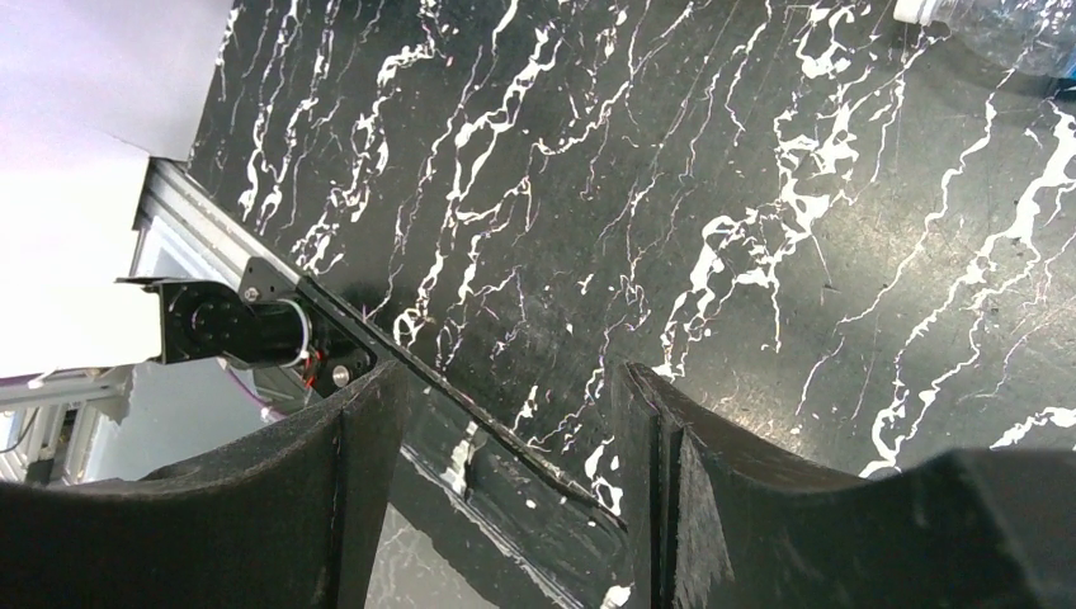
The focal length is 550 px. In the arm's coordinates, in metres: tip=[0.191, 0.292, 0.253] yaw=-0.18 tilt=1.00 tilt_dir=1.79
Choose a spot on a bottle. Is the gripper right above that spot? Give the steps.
Bottle: at (1018, 32)
Going straight down, the gripper lands at: (712, 339)
Error right in the picture ≈ 0.154 m
Error up in the picture ≈ 0.158 m
Picture right, in the arm's axes = (cos(yaw), sin(yaw)) = (cos(-0.18), sin(-0.18)) = (0.984, -0.179)
Picture up, in the arm's axes = (-sin(yaw), cos(yaw)) = (0.179, 0.984)
Move = error right × picture right + error up × picture up = 0.154 × (0.984, -0.179) + 0.158 × (0.179, 0.984) = (0.180, 0.128) m
New position = tip + move = (0.191, 0.292) + (0.180, 0.128) = (0.371, 0.420) m
Distance to move = √(0.180² + 0.128²) = 0.221 m
Lined up (within 0.02 m)? 0.221 ≥ 0.02, so no
